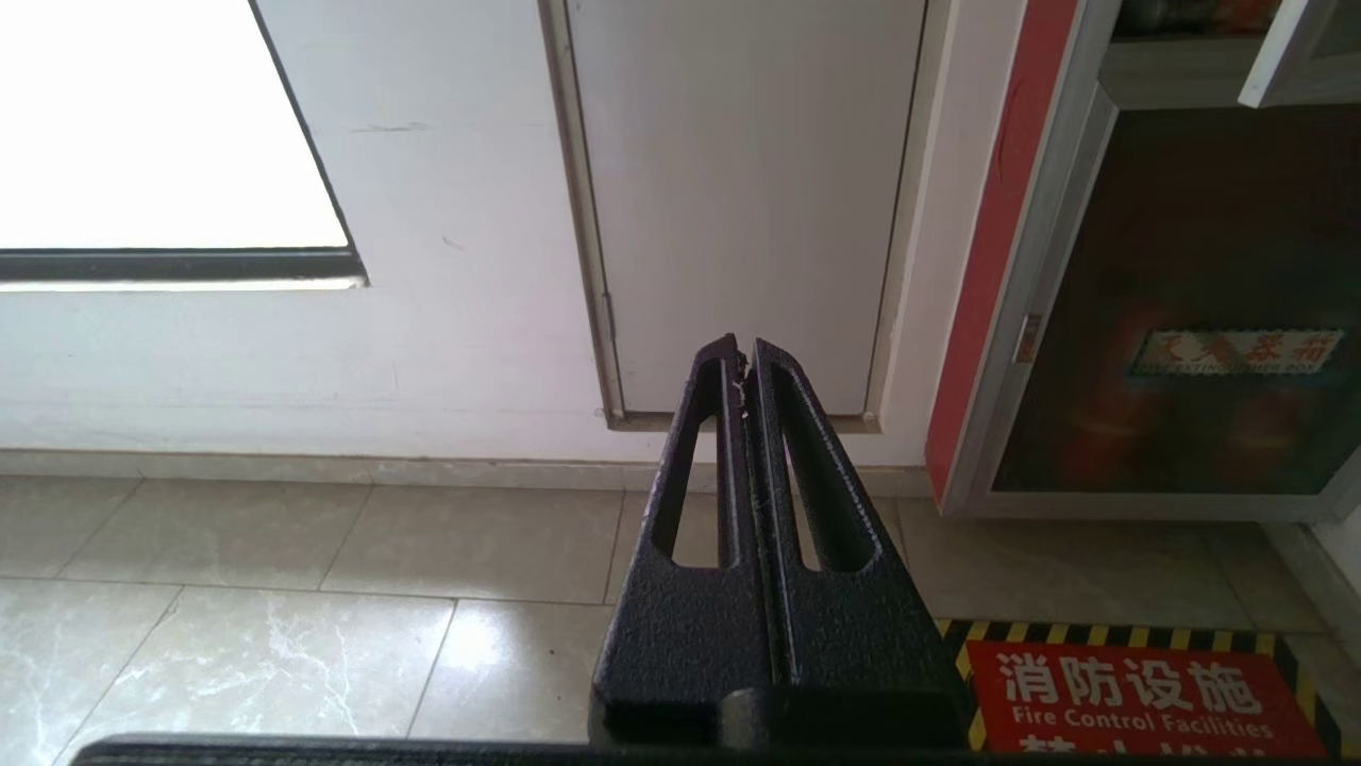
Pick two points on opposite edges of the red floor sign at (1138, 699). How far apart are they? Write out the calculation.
Physical size ≈ 50.7 cm
Edges: (977, 695), (1296, 704)
Size in the image = √((1296 - 977)² + (704 - 695)²) = 319 px
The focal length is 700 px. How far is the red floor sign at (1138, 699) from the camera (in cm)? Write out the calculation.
Depth = focal length · physical size / size in the image = 700 · 50.7 / 319 = 111.3 cm
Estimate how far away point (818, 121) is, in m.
1.062
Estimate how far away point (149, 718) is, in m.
1.255
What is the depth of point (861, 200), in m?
1.139
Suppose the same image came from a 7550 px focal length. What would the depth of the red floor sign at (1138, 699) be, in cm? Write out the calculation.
Depth = focal length · physical size / size in the image = 7550 · 50.7 / 319 = 1200.0 cm
